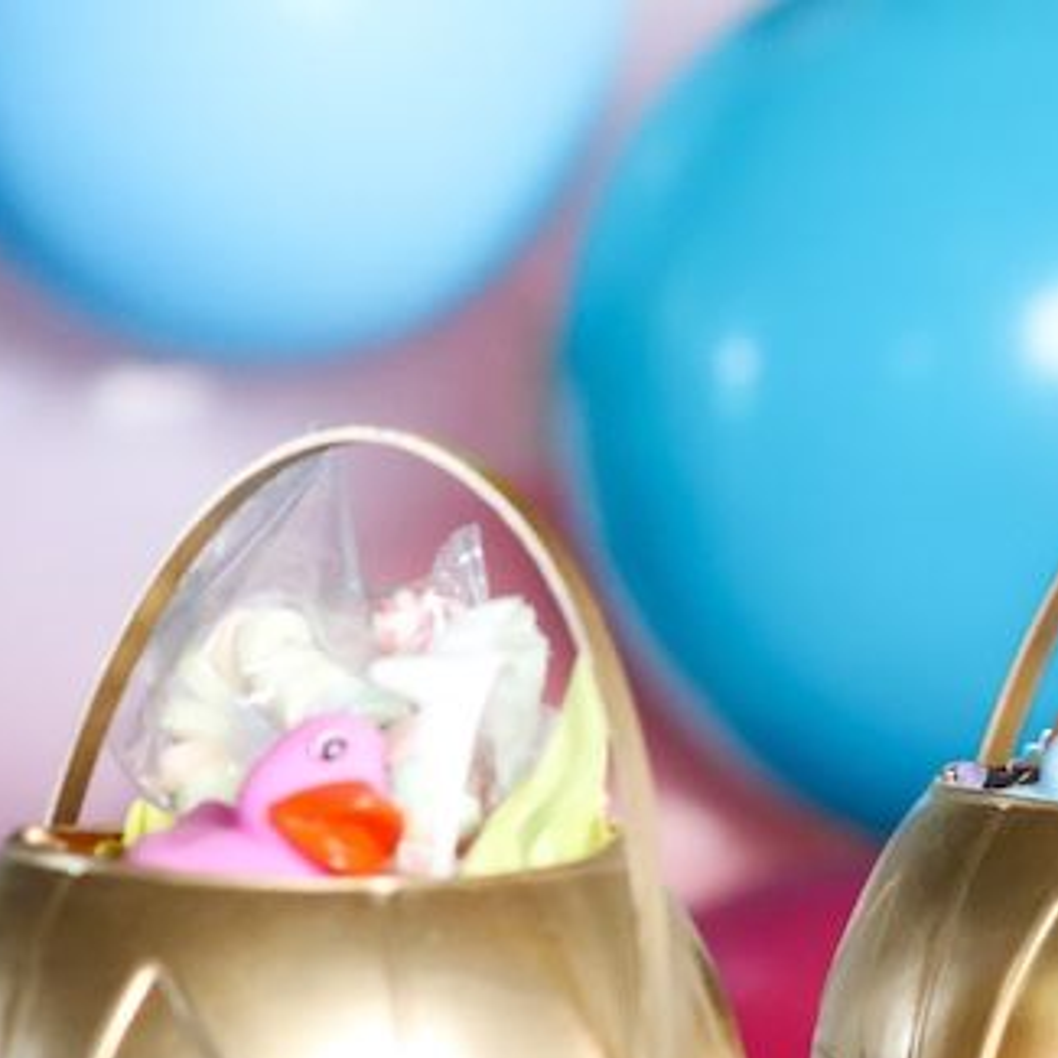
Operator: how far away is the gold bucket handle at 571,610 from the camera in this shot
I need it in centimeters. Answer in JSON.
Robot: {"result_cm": 89.4}
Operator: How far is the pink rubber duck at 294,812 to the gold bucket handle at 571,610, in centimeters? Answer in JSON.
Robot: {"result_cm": 6.0}
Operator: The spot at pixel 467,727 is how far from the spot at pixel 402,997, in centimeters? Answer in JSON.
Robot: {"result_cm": 6.2}
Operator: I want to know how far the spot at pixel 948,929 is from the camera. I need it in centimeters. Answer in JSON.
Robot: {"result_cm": 93.0}
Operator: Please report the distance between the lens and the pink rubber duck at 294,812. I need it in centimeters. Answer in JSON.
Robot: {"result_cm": 88.2}
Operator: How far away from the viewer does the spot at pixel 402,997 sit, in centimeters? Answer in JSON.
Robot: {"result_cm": 85.8}
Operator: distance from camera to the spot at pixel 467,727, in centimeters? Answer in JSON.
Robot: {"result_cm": 90.0}
